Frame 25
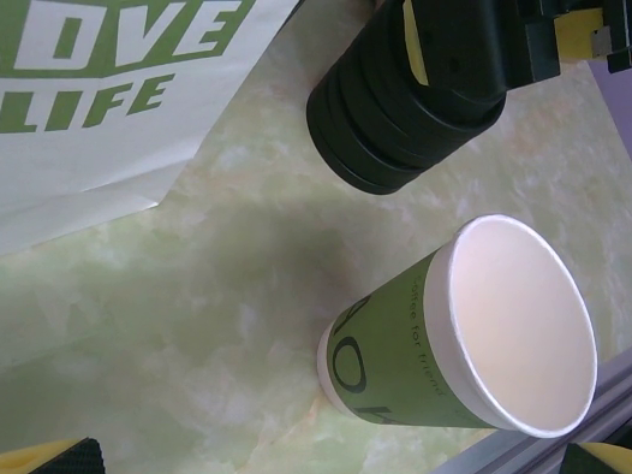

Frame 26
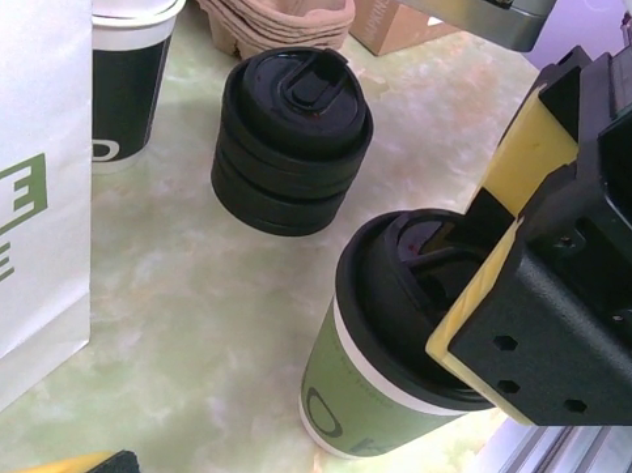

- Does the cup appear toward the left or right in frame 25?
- Right.
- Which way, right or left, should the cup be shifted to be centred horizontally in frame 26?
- Right.
